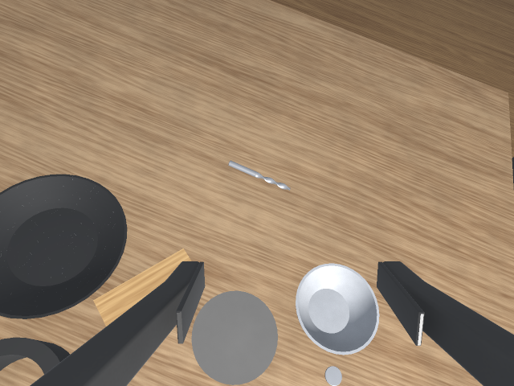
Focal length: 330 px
Up or down, and how much, to bring the fingers in line with the bowl seen at 337,309 in the wrist camera picture? I need it in cm. Just the number. Count up as positive.

-16

For the coin seen at 333,375, what's the left/right correction for the gripper? I need it in cm. Just the number. Use signs: + is right.

+7

How much does the wrist need to advance for the fingertips to be even with the block seen at 136,288? I need it in cm. Just the number.

18

Where does the coaster seen at 234,338 sit laterally compared with the fingertips? I need it in cm. Just the number. Use signs: + is right.

-5

Left of the end effector or right of it, where's the bowl seen at 337,309?

right

